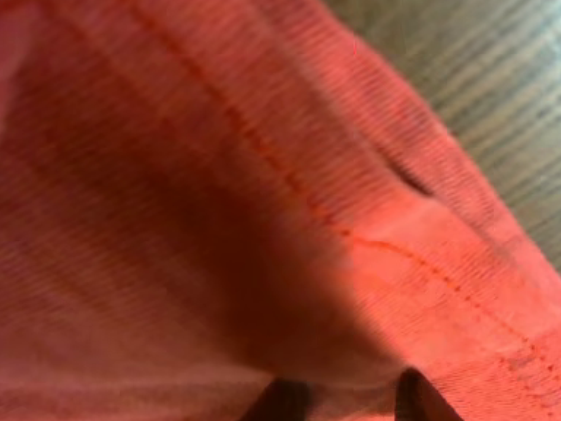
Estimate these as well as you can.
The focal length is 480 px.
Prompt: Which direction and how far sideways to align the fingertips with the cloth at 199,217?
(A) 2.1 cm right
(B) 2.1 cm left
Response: (B)

